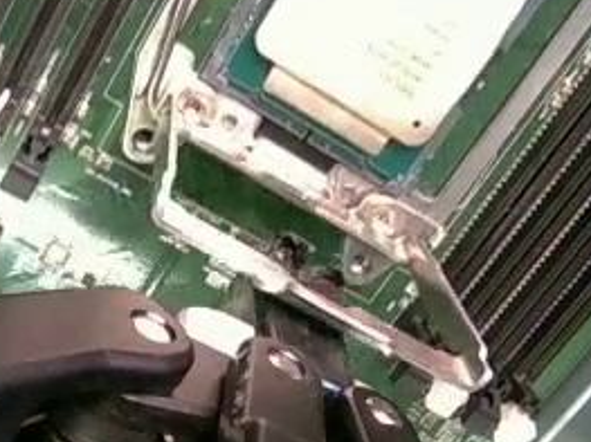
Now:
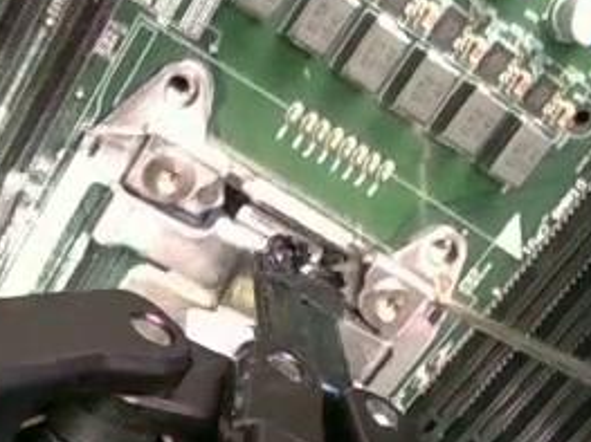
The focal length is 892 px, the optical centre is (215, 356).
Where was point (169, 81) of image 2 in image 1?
out of view
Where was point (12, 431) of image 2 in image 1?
on the gripper
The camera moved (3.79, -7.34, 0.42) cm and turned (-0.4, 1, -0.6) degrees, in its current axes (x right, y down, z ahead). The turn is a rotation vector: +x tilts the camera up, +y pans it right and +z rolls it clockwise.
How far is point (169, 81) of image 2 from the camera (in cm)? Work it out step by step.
Match in image 1: out of view, so can't triangulate
Depth ≈ 14.7 cm
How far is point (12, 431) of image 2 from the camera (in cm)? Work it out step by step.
Match in image 1: it moves with the camera, so can't triangulate
Depth ≈ 10.0 cm
